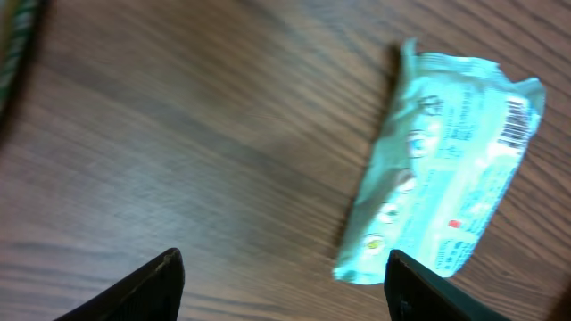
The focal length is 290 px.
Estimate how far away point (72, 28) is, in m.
0.121
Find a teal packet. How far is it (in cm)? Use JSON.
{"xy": [462, 121], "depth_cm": 13.2}
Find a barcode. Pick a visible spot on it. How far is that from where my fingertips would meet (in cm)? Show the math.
Where the fingertips would meet: pixel (282, 265), depth: about 9.5 cm
Barcode: pixel (514, 135), depth: about 13.3 cm
Ahead = object depth - fingertip depth = 13.3 - 9.5 = 3.8 cm
Right of the fingertips: about 10.7 cm
Down from the fingertips: about -4.6 cm
Total distance = sqrt(ahead^2 + right^2 + down^2) = sqrt(3.8^2 + 10.7^2 + (-4.6)^2) = 12.3 cm
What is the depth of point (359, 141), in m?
0.156
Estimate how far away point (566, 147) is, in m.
0.175
